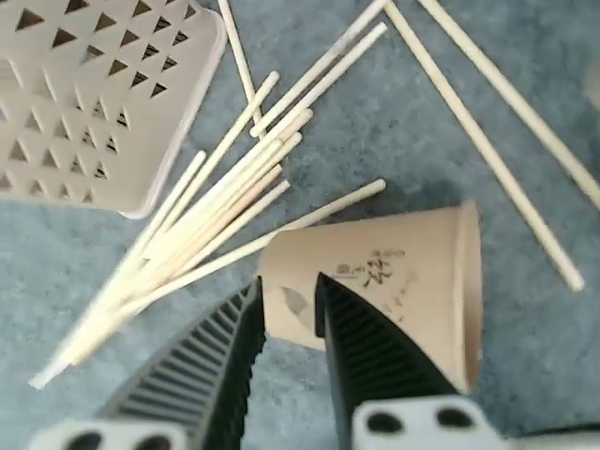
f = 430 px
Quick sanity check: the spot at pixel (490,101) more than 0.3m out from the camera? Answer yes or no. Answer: No
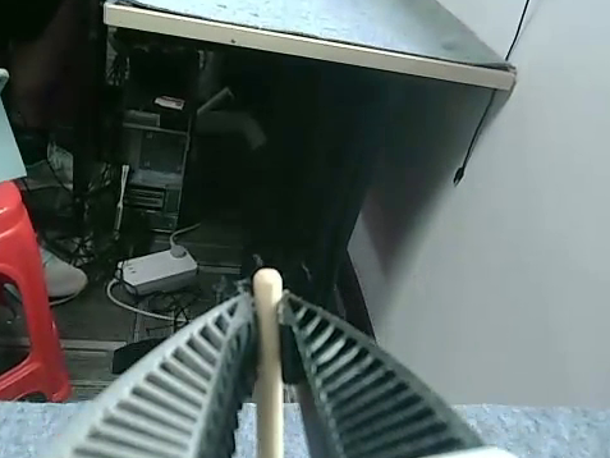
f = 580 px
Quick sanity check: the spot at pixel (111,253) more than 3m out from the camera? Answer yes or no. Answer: No
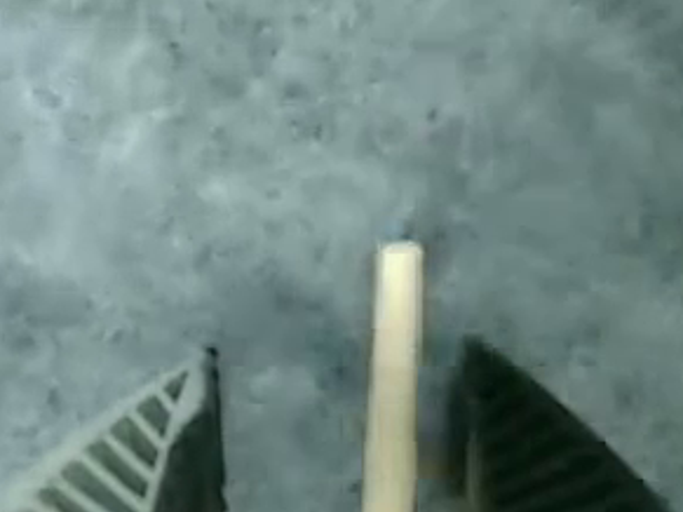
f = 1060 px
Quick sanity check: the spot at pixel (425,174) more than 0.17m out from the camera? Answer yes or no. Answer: No
